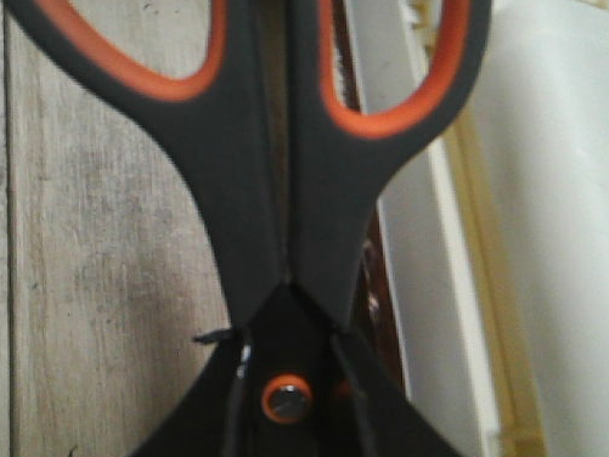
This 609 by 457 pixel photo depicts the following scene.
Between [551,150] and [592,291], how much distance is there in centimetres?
3.5

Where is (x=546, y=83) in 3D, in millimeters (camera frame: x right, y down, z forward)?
(60, -36, 151)

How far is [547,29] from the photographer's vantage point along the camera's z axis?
15.5 cm

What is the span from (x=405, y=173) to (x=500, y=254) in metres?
0.036

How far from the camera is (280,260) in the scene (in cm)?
10.1

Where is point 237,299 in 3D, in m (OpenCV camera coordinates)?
(-0.011, 0.012, 0.101)

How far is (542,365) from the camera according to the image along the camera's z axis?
146mm

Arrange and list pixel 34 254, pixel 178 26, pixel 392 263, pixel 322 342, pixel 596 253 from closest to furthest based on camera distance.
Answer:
pixel 322 342
pixel 596 253
pixel 392 263
pixel 34 254
pixel 178 26

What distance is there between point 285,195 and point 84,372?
14.8 centimetres

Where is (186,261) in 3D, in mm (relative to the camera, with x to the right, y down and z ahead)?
(-49, 14, 248)

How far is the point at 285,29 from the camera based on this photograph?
0.094m

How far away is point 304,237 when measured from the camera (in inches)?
3.92

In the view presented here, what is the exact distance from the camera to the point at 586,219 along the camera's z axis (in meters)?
0.145

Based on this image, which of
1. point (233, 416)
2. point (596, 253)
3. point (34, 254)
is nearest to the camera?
point (233, 416)

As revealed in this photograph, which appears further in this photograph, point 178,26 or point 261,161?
point 178,26

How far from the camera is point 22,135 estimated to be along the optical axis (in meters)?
0.228

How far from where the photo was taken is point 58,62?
8.3 cm

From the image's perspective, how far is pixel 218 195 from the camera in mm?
95

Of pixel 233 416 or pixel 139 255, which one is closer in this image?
pixel 233 416

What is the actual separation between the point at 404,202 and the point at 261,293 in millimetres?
85

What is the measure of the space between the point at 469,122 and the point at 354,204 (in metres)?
0.077

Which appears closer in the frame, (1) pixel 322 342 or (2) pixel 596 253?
(1) pixel 322 342

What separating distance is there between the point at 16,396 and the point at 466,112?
0.565ft
